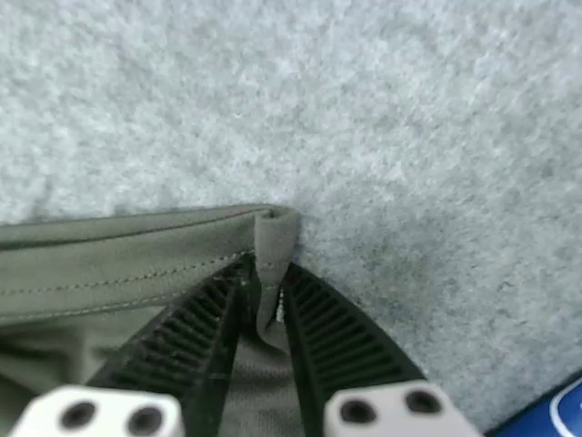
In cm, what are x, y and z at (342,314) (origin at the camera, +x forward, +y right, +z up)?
(10.4, 1.4, -2.5)

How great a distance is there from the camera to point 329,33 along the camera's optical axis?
0.09 meters

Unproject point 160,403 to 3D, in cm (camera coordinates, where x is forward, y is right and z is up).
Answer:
(7.4, -2.2, -3.4)

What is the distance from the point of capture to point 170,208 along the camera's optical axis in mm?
109

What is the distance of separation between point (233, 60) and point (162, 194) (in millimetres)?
38

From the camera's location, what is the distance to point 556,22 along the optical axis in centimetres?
9.0

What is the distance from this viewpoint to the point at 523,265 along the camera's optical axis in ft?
0.38

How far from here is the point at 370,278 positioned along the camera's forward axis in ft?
0.38

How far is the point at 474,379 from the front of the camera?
0.429 ft

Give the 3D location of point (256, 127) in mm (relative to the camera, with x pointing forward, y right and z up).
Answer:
(100, -7, 21)

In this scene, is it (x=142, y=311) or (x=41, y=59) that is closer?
(x=41, y=59)

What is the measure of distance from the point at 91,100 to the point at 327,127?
57 millimetres

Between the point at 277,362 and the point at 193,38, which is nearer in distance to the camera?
the point at 193,38

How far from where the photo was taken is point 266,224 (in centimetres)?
10.6

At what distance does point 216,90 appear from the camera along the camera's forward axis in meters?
0.10

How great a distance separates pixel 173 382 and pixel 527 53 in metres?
0.10

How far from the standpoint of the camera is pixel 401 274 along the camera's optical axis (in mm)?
116

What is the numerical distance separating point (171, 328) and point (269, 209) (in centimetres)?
3.7

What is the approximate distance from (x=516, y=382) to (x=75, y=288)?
0.447ft

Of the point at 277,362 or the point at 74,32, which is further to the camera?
the point at 277,362

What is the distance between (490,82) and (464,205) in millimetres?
31
